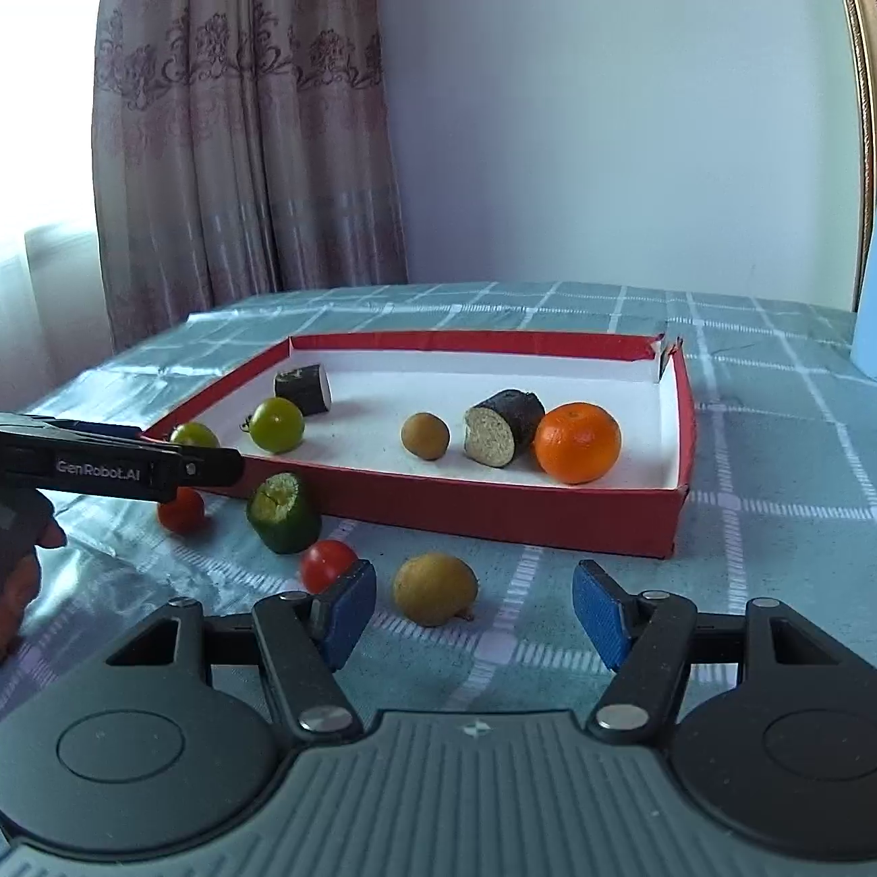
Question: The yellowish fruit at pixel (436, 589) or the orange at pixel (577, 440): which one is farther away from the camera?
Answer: The orange

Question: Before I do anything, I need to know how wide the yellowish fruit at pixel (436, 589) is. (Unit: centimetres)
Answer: 3.2 cm

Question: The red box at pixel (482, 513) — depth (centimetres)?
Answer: 21.2 cm

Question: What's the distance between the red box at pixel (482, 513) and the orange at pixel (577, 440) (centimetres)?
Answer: 6.2 cm

